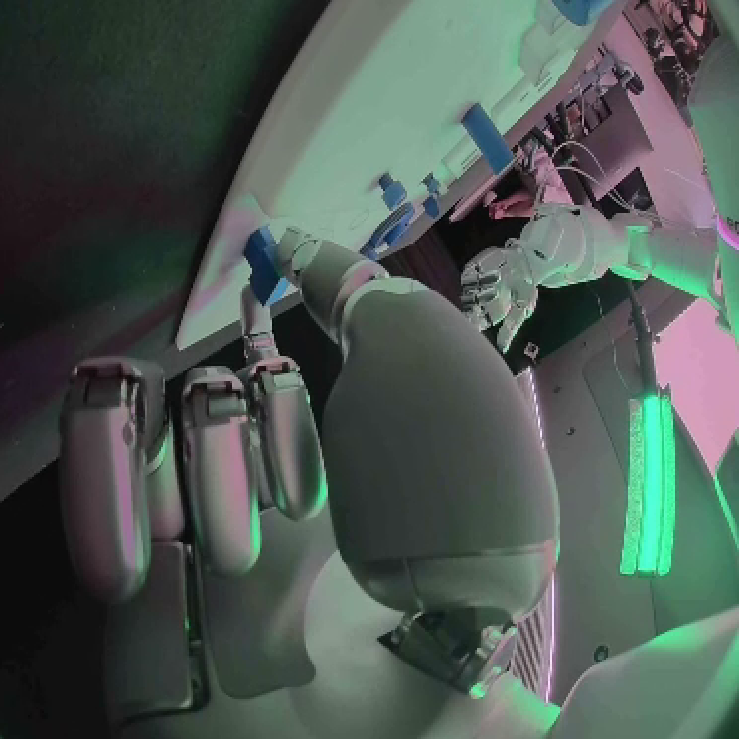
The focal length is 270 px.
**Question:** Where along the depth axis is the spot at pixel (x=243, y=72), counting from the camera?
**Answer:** 2.1in

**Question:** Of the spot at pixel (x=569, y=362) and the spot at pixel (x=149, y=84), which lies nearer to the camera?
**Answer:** The spot at pixel (x=149, y=84)

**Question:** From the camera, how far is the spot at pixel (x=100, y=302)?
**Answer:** 2.9in

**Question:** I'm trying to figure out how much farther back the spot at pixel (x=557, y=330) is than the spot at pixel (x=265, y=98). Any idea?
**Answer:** 101.6in

